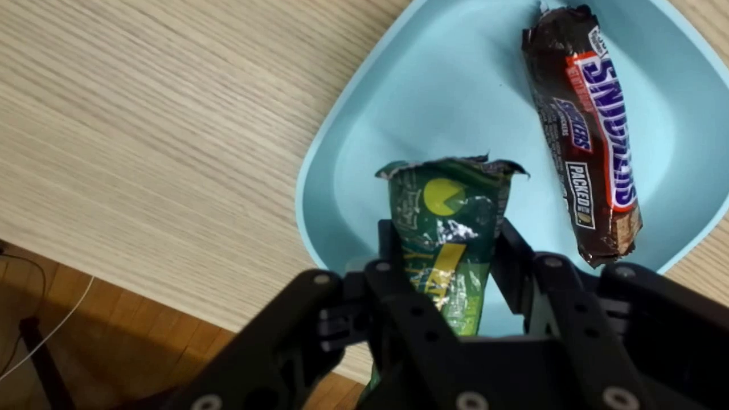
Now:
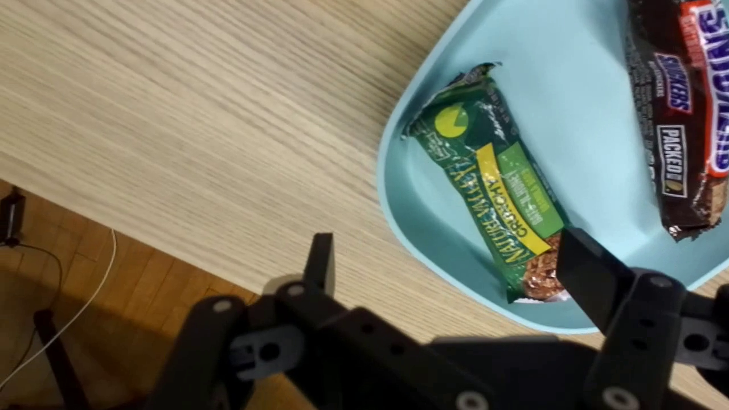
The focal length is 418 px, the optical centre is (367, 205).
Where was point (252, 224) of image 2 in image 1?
[191, 255]
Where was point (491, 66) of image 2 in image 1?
moved
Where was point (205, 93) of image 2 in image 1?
[135, 133]
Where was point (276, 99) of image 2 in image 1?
[203, 139]
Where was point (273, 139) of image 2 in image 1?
[204, 176]
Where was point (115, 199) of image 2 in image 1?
[55, 232]
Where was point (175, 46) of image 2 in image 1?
[102, 91]
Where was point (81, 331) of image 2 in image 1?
[67, 338]
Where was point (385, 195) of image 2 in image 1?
[310, 230]
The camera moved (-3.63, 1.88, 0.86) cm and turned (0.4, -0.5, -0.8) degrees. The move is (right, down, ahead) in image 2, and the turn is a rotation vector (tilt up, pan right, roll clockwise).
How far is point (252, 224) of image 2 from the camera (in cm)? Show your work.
Same point in image 1: (191, 255)
Lens distortion: small
With the camera's turn undone = (191, 255) rotated by (-0.4, 0.5, 0.8) degrees = (194, 255)
Parallax in x = 194 - 252 = -58 px
Pixels from centre = 194 - 367 = -173 px
Depth = (focal length * move right - pixels from centre * move ahead) / parallax = (418 * (-3.63) - (-173) * 0.86) / (-58) = (-1517.34 - (-148.78)) / (-58) = -1368.56 / (-58) = 23.6 cm
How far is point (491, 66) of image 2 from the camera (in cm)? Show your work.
Same point in image 1: it moved, so can't triangulate
Depth by eye: about 19.4 cm
